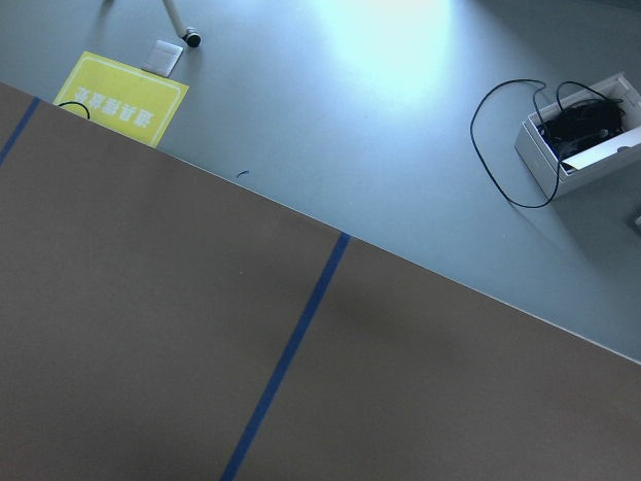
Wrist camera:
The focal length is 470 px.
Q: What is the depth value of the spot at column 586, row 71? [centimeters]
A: Roughly 129.7 cm.
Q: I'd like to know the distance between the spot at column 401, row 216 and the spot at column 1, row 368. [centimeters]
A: Roughly 99.5 cm.
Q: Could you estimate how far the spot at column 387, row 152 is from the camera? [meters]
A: Roughly 1.343 m.
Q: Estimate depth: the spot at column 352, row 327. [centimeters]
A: Roughly 40.9 cm.
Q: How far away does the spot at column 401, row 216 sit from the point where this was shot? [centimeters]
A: Roughly 128.3 cm.
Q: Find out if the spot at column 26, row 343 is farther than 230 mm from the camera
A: Yes.
